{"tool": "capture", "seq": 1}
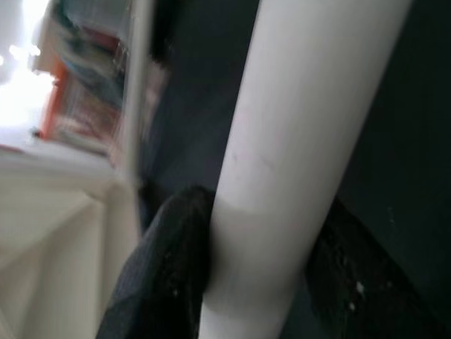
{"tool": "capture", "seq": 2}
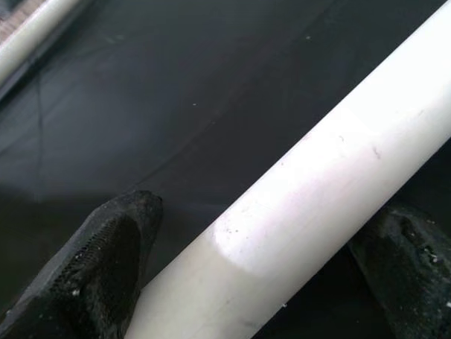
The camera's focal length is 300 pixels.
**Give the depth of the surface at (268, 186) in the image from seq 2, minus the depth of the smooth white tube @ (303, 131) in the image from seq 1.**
2.3 cm.

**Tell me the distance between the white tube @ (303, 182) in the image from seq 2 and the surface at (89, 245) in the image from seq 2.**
~5.3 cm.

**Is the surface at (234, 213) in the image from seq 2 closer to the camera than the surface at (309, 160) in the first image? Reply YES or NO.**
NO.

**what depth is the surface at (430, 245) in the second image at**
~6.3 cm.

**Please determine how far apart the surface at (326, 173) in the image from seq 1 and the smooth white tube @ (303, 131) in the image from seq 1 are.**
~1.4 cm.

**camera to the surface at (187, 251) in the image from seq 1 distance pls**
~6.6 cm.

